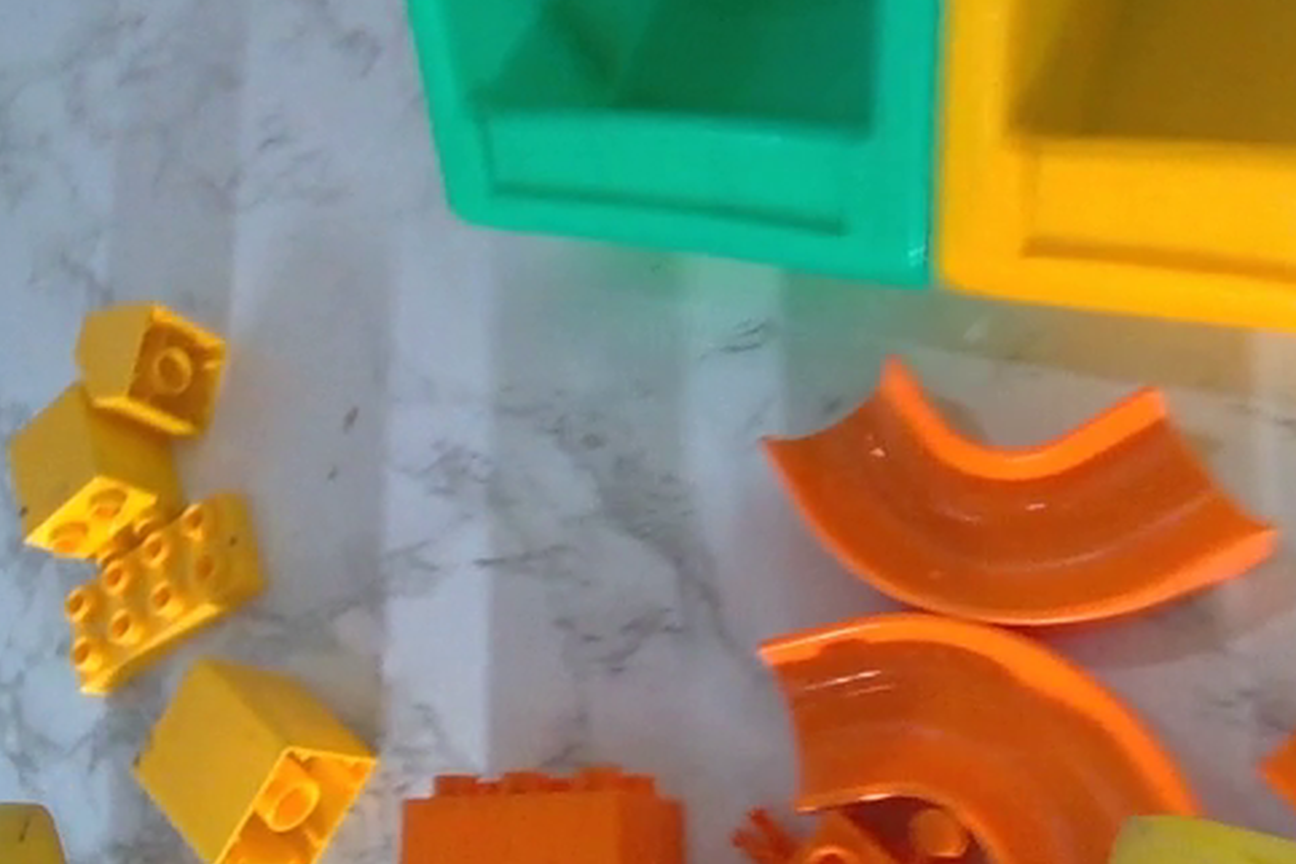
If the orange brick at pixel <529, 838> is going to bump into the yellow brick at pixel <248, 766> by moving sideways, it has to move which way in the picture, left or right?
left

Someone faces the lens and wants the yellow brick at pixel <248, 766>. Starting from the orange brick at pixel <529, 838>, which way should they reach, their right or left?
right

